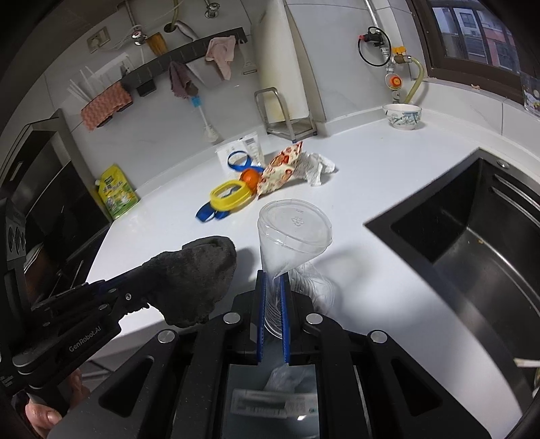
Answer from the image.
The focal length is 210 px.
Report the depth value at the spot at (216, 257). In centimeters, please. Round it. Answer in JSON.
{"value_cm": 20}
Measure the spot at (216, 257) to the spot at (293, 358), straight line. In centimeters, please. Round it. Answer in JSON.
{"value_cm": 15}
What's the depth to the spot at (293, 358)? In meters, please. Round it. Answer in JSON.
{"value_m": 0.06}
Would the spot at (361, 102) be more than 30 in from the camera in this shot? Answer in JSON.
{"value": false}
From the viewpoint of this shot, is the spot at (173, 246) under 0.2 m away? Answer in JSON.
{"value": false}
